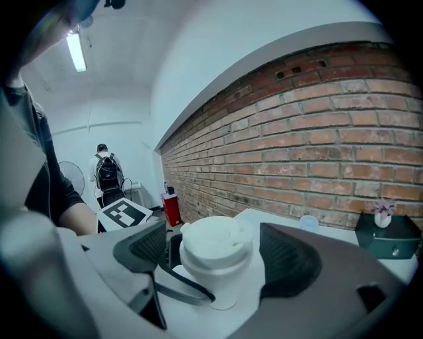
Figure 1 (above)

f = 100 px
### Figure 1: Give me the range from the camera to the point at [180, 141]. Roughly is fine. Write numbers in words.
One thousand ninety-nine millimetres

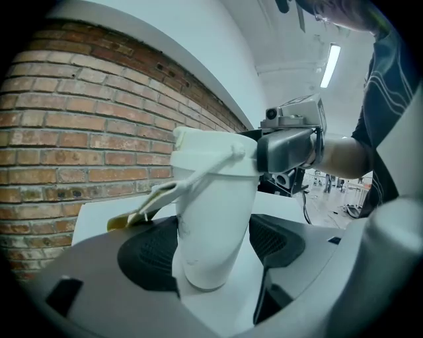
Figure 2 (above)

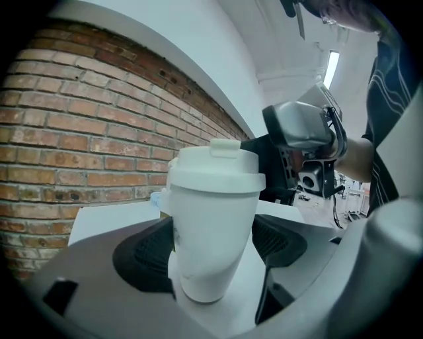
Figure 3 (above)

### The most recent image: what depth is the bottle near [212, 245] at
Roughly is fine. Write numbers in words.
Sixty-four millimetres

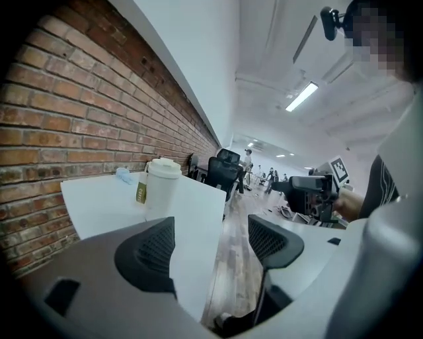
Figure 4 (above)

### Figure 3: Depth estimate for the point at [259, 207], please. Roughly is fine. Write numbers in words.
Four hundred fifty-six millimetres

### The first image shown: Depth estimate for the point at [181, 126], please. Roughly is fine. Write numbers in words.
One thousand thirty-seven millimetres

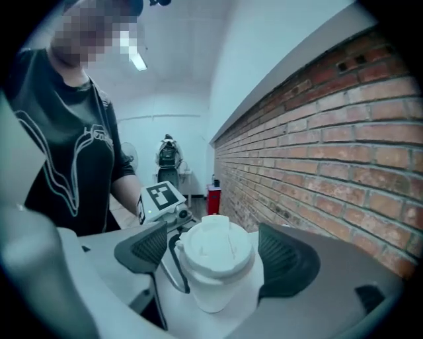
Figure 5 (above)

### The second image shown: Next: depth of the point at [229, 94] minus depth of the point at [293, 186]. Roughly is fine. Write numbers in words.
Four hundred ninety-two millimetres

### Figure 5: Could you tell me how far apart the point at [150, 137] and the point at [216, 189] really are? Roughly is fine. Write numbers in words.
One thousand nine hundred seventy-three millimetres

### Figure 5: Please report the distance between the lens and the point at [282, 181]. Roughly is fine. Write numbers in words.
Four hundred forty-two millimetres

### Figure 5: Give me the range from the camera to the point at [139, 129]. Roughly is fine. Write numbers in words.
Two thousand thirty-one millimetres

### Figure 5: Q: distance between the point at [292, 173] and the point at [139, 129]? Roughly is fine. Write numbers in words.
Two thousand eight hundred eighty-one millimetres

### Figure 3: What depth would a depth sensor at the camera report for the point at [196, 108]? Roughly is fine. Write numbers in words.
Five hundred sixty-nine millimetres

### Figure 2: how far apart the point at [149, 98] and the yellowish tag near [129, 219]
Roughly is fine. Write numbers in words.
Four hundred ninety-five millimetres

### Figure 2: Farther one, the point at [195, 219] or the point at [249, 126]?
The point at [249, 126]

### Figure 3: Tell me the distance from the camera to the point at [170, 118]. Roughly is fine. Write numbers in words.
Four hundred thirty-nine millimetres

